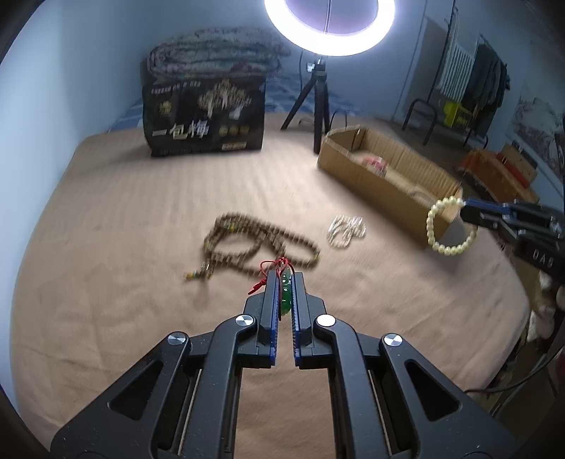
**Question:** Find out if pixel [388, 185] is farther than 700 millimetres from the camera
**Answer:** no

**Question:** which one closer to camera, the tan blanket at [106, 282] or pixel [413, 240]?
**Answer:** the tan blanket at [106, 282]

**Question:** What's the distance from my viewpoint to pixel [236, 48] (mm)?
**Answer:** That's 804 millimetres.

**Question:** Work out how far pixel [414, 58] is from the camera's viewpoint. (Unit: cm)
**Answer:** That's 137 centimetres.

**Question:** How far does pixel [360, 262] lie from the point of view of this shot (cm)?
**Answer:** The camera is 26 centimetres from pixel [360, 262].

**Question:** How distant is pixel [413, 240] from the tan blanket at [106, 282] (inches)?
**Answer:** Somewhere around 17 inches.

